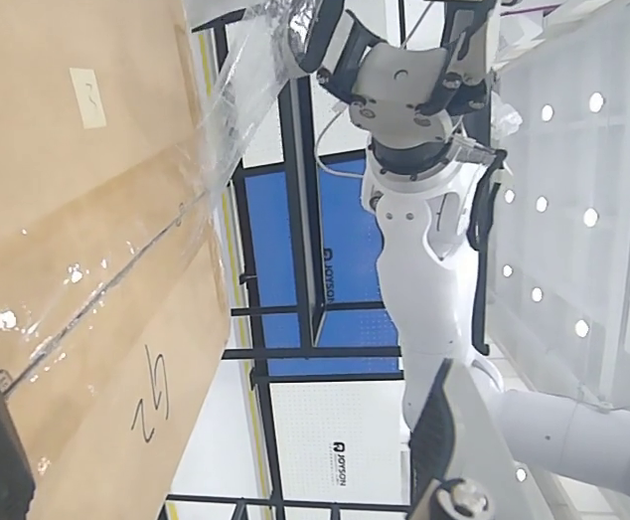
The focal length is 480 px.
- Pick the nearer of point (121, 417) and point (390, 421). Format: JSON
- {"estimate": "point (121, 417)"}
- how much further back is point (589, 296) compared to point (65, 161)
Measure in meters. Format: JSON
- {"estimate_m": 5.04}
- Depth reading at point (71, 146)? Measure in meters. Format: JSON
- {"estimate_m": 0.16}
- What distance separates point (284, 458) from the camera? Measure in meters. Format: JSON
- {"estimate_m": 3.56}
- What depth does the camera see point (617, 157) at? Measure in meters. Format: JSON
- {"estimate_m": 5.11}
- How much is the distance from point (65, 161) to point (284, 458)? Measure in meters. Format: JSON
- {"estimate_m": 3.75}
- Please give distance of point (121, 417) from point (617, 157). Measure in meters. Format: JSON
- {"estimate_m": 5.76}
